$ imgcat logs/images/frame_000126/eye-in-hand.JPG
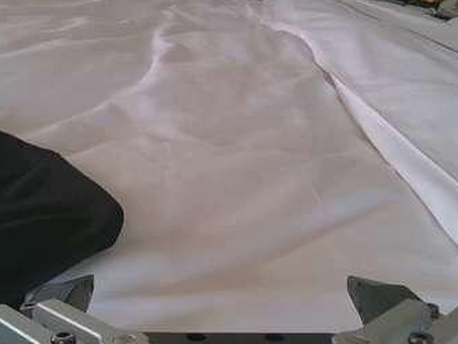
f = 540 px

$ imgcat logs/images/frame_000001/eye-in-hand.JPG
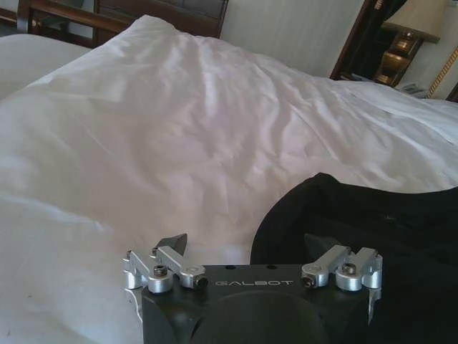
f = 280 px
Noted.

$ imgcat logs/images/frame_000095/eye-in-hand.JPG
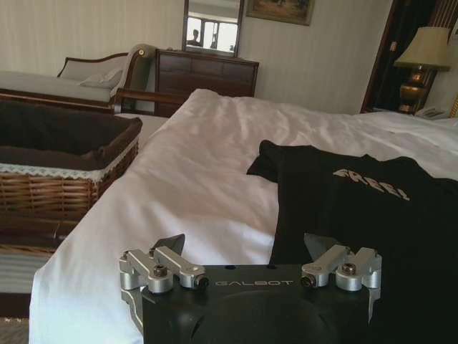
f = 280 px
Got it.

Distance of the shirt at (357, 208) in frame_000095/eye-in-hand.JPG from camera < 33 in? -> yes
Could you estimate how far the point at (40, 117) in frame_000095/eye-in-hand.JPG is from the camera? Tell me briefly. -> I'd estimate 27.3 in.
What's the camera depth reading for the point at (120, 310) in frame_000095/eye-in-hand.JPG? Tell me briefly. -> Roughly 10.2 in.
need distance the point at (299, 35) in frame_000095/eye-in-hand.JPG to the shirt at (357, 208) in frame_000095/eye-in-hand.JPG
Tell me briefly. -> 137.3 in or so.
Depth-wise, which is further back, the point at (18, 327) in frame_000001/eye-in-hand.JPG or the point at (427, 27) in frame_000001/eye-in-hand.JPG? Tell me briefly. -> The more distant is the point at (427, 27) in frame_000001/eye-in-hand.JPG.
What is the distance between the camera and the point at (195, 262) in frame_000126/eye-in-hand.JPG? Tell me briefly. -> 11.3 in or so.
